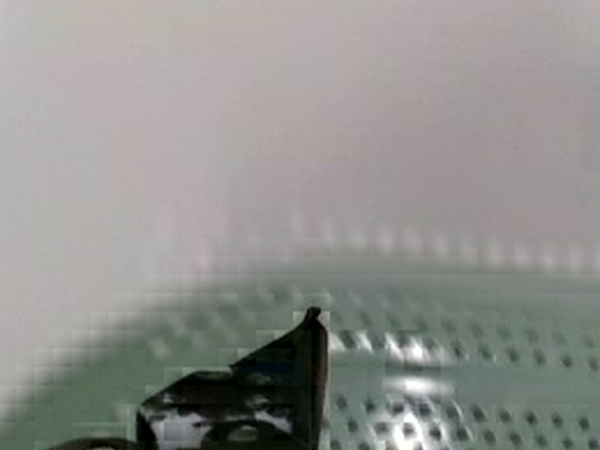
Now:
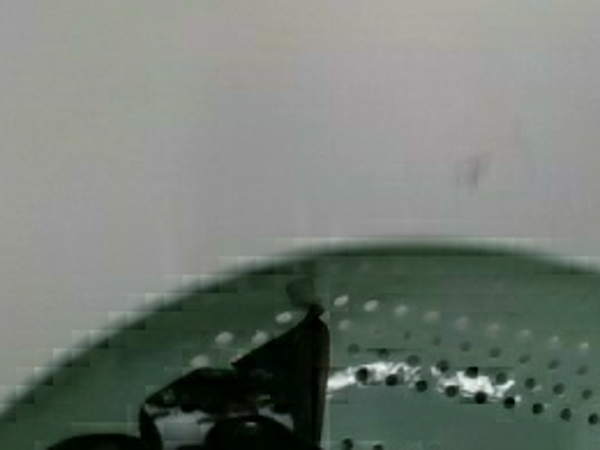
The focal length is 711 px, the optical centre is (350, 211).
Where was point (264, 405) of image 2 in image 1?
on the gripper
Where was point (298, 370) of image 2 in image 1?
on the gripper
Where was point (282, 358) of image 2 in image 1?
on the gripper
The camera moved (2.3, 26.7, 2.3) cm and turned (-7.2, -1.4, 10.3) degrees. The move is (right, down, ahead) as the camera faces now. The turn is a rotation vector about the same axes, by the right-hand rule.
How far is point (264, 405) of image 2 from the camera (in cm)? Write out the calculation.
Match in image 1: it moves with the camera, so can't triangulate
Depth by eye ≈ 11.9 cm
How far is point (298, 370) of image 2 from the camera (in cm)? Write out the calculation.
Match in image 1: it moves with the camera, so can't triangulate
Depth by eye ≈ 13.1 cm
